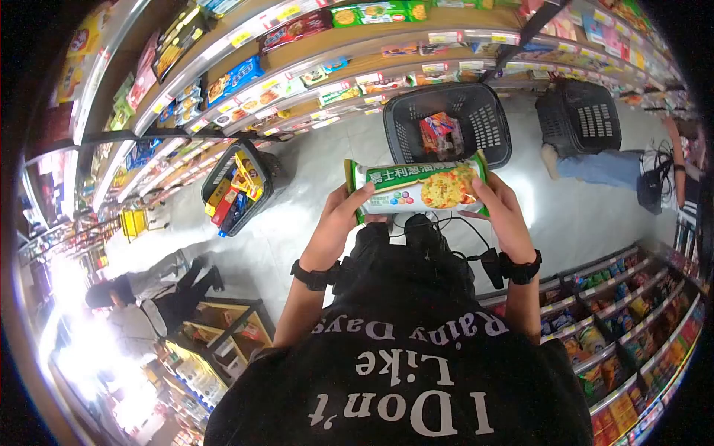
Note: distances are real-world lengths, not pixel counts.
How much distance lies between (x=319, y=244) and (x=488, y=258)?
257mm

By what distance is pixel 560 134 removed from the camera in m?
0.906

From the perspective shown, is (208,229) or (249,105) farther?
(208,229)

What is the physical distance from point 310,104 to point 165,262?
2.276 m

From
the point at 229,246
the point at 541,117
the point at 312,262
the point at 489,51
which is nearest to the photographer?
the point at 312,262

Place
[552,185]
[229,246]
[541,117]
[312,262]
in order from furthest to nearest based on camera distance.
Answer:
[229,246], [552,185], [541,117], [312,262]

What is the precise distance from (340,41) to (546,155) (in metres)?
1.376

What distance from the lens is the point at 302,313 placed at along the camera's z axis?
0.351 metres

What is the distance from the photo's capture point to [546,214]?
4.155 feet

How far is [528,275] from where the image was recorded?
27.4cm

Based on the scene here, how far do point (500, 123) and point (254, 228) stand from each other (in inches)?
62.66

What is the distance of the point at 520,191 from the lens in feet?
4.696

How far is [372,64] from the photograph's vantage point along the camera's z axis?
25.32 inches

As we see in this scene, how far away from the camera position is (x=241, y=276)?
1737 millimetres

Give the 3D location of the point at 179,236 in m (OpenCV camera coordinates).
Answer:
(-1.987, 0.092, 1.834)

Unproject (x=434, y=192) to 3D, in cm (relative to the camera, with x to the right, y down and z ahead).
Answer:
(9.5, -4.8, 30.5)

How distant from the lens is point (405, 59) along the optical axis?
625 millimetres

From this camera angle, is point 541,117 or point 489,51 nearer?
point 489,51

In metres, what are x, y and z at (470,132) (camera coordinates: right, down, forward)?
(0.590, -0.533, 1.119)

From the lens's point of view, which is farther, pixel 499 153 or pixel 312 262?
pixel 499 153

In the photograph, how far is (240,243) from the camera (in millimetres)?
1601

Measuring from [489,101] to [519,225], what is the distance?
82.1 cm

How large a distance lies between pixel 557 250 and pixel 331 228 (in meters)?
1.754
